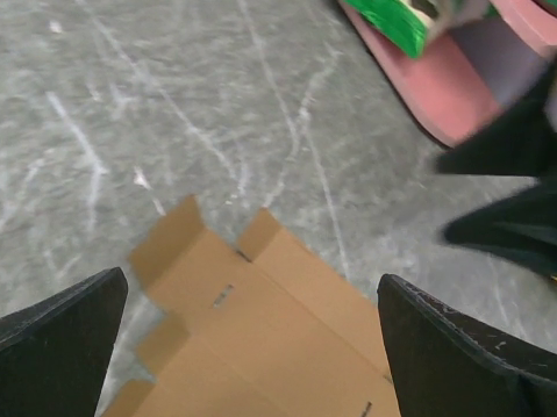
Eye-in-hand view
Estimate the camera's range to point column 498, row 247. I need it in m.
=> 0.297
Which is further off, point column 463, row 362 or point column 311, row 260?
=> point column 311, row 260
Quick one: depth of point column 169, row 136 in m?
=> 0.478
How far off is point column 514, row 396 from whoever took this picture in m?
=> 0.066
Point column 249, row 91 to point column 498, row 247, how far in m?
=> 0.355
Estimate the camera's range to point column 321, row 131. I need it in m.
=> 0.576
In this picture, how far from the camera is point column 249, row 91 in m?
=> 0.555
